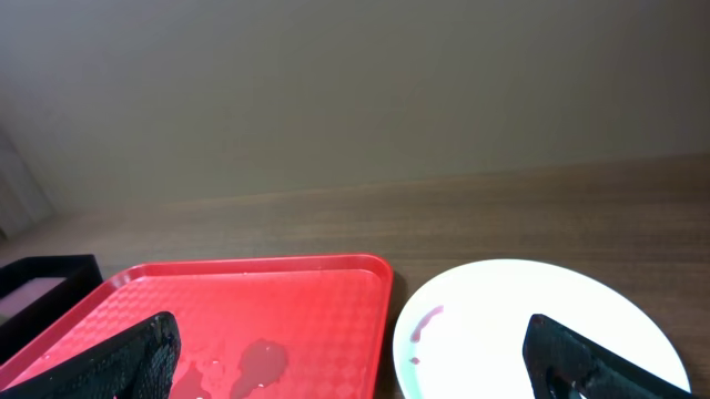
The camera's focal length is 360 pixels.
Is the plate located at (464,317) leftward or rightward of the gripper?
right
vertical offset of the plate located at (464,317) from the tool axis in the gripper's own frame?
down by 15.7 centimetres
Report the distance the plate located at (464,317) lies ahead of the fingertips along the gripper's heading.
17.4 centimetres
